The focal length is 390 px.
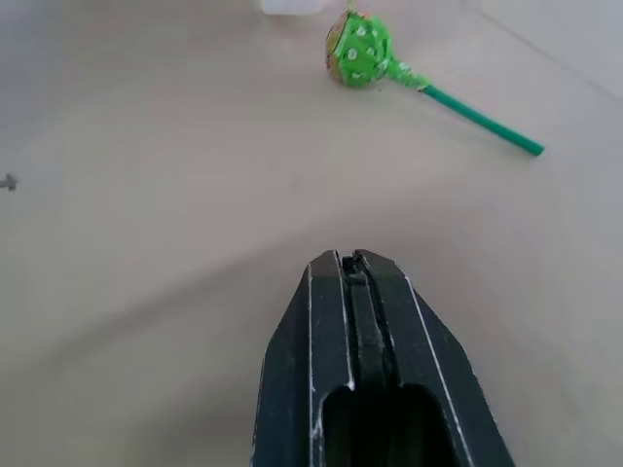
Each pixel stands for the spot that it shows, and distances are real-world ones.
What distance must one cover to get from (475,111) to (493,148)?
0.052ft

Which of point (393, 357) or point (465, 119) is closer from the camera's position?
point (393, 357)

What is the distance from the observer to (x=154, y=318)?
0.096m

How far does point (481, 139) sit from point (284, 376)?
108 millimetres

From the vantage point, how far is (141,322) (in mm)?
96

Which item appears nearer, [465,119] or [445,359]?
[445,359]

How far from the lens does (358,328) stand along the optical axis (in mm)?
64

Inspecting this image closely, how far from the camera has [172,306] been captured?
9.7cm

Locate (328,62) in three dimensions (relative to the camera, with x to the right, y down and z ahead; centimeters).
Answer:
(0.8, -6.4, 14.3)

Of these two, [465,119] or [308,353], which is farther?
[465,119]

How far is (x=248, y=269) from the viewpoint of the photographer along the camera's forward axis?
0.336 ft

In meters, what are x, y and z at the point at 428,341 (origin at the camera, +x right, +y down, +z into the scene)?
(0.020, 0.018, 0.063)

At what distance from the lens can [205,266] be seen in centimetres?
10.3

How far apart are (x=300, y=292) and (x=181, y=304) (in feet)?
0.124

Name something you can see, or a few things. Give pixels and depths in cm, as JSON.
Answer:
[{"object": "green lollipop", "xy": [359, 51], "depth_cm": 13.6}]

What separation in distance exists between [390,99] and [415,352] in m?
0.104

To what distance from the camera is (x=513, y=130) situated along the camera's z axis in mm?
129

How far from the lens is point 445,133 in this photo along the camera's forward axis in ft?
0.428
